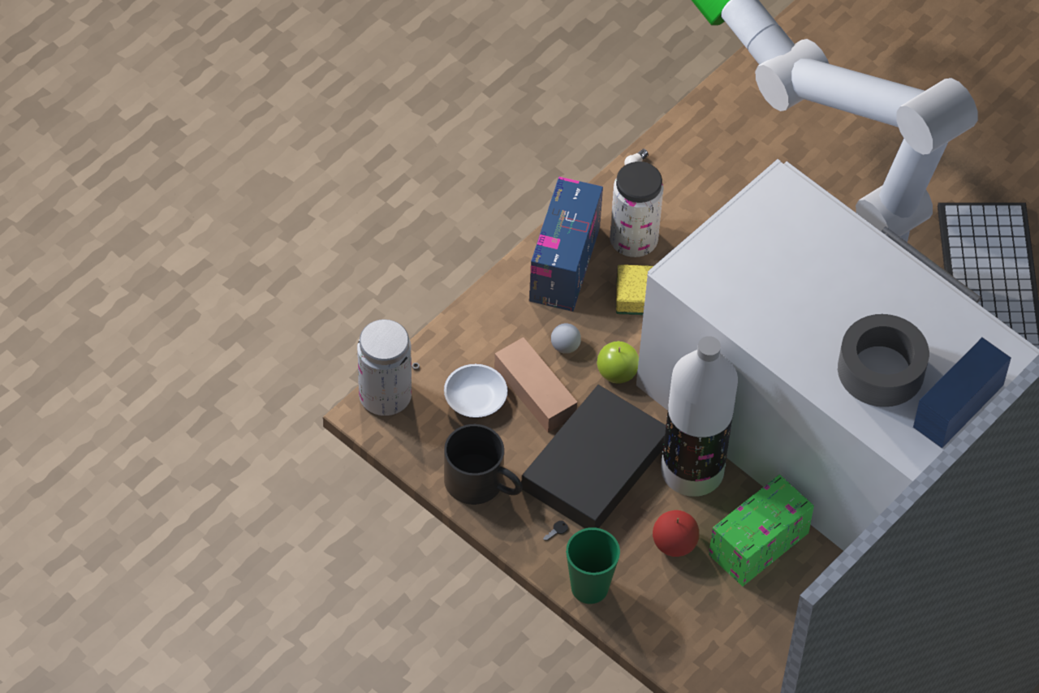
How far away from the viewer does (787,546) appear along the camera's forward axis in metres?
4.36

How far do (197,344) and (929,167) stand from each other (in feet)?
5.44

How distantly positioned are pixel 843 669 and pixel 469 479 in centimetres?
60.0

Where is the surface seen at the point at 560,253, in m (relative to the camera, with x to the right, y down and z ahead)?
(0.058, -0.132, 4.517)

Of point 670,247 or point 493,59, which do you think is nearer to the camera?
point 670,247

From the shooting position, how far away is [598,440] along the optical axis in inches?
174.05

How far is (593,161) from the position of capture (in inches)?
226.47

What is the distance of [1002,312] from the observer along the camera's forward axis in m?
4.58

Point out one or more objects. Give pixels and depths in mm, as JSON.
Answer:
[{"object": "cup", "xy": [592, 563], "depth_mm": 4328}, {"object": "box", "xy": [595, 458], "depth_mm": 4404}]

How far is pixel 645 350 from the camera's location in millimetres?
4430

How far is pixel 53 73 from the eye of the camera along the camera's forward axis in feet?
19.13

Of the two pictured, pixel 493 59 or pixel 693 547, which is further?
pixel 493 59

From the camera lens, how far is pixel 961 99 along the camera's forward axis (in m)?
4.21

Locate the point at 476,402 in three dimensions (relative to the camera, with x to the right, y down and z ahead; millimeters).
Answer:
(-60, 78, 4491)

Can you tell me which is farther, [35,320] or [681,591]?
[35,320]

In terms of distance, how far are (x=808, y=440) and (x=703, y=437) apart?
0.14 meters

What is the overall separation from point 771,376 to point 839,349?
99mm

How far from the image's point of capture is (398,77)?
5.85 m
